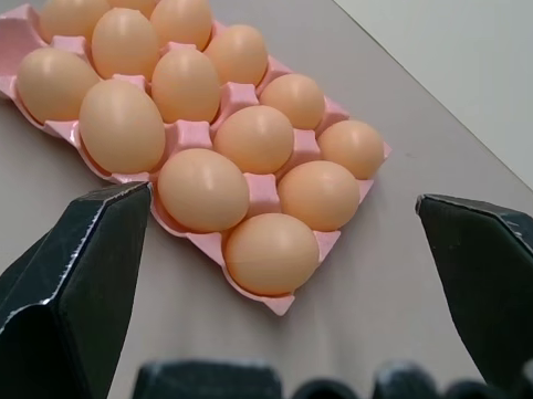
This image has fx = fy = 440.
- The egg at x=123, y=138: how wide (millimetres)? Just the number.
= 38
